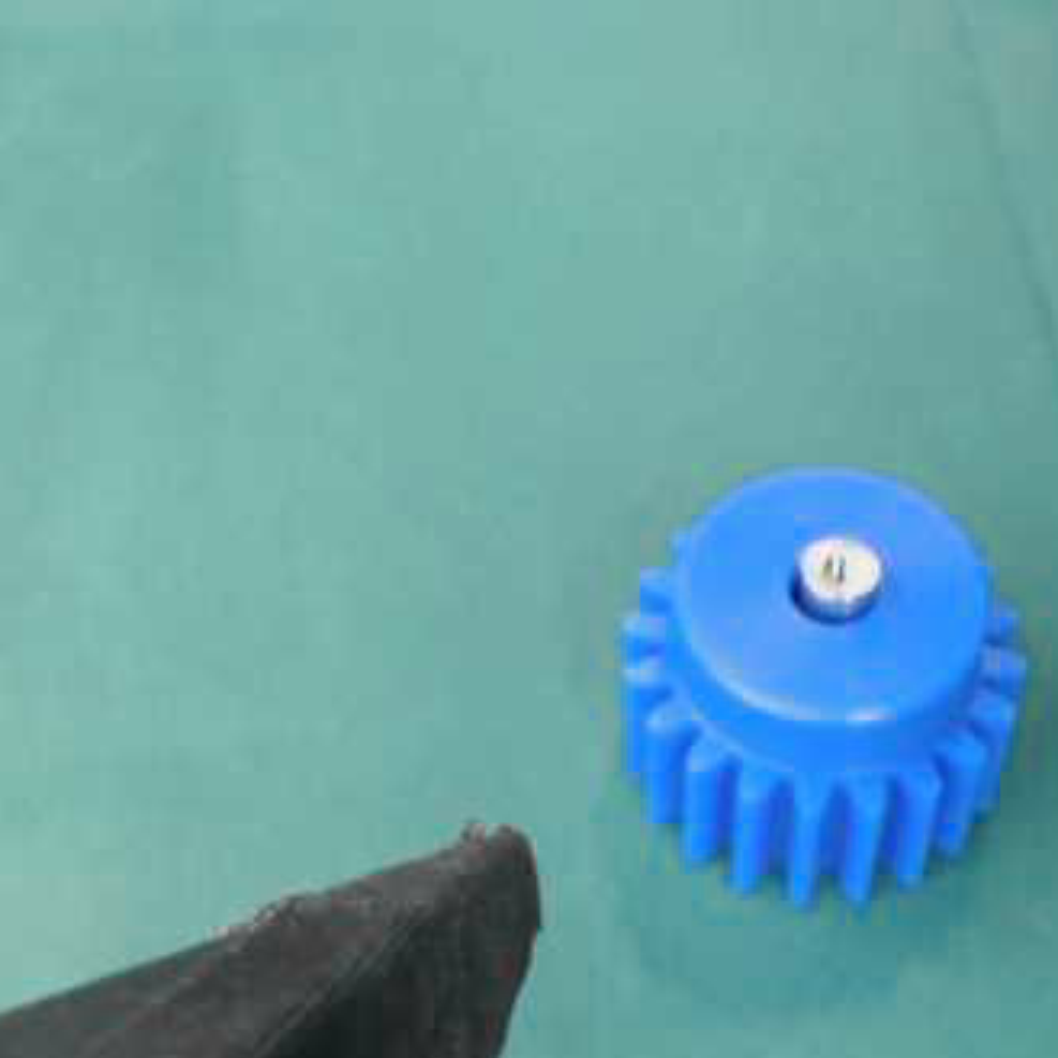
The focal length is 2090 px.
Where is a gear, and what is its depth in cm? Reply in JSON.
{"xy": [828, 693], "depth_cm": 31.0}
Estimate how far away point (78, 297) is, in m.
0.397
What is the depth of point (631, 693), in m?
0.326
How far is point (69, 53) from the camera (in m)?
0.433
